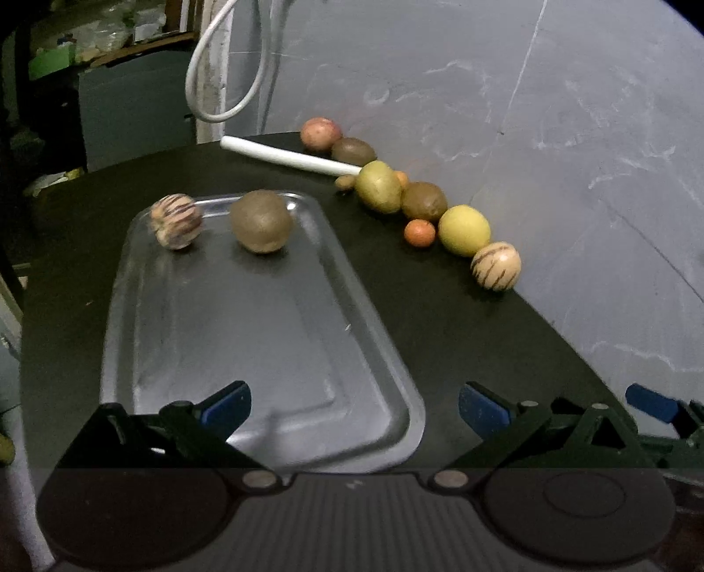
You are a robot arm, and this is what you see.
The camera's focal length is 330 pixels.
Is the surface at (249, 170) nearer to the camera than the surface at (409, 59), or the other way round?
=> surface at (409, 59)
is the surface at (296, 220) behind the surface at (476, 328) depth-wise
=> yes
How much further from the lens than the surface at (509, 524) is the surface at (476, 256)? Answer in inches.
=> 10.8
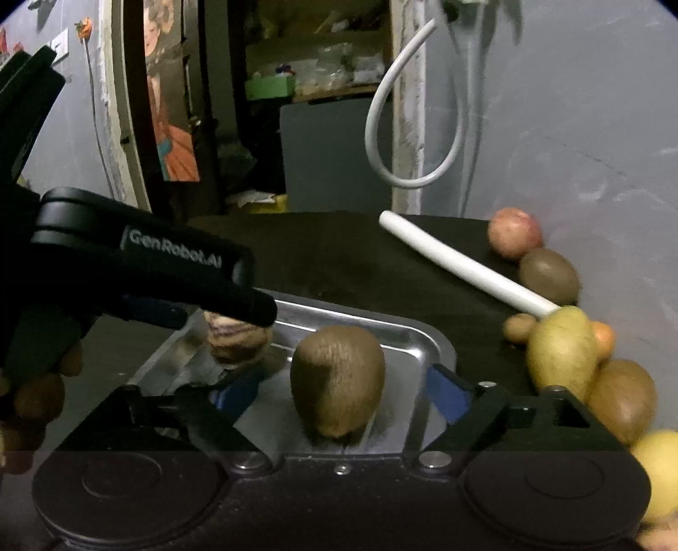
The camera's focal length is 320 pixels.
Is the surface at (462, 376) nearer to the camera than the surface at (145, 232), or the other way round?
=> surface at (145, 232)
is the surface at (603, 245) behind the surface at (125, 440) depth-wise
=> yes
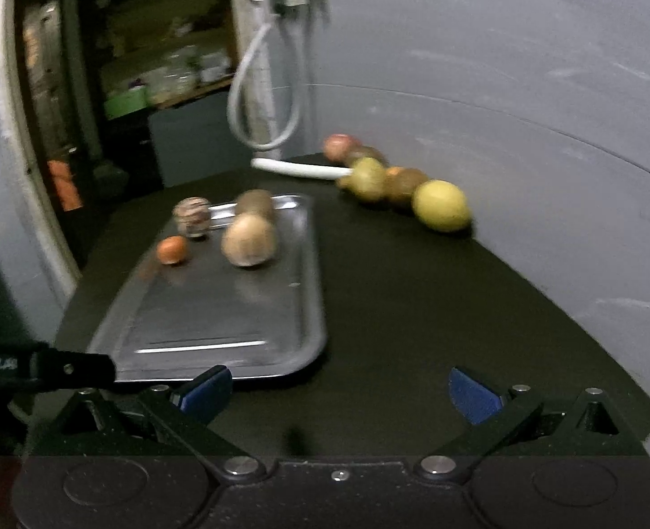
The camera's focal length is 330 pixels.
Is the surface at (486, 124) nearer to the camera than the surface at (278, 376), or the other way round?
=> surface at (278, 376)
is the surface at (148, 415) behind the surface at (307, 297) depth-wise
=> no
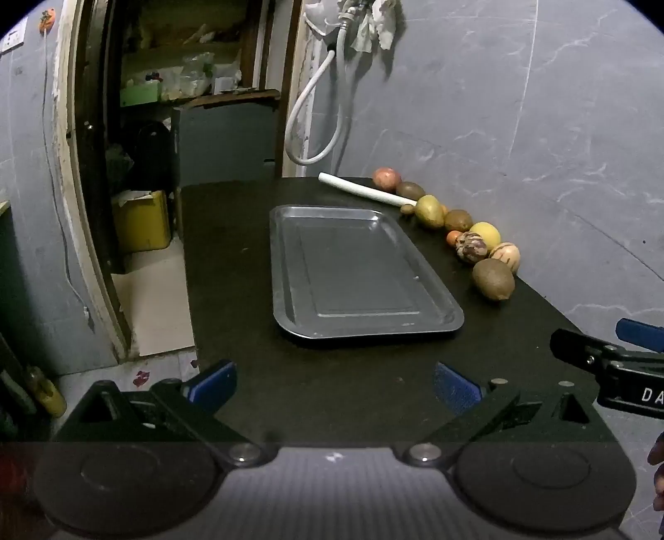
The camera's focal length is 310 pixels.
Is the surface at (223, 102) nearer to the camera than the surface at (203, 426), or the other way round?
=> surface at (203, 426)
is the surface at (178, 261) behind the surface at (73, 285) depth-wise
=> yes
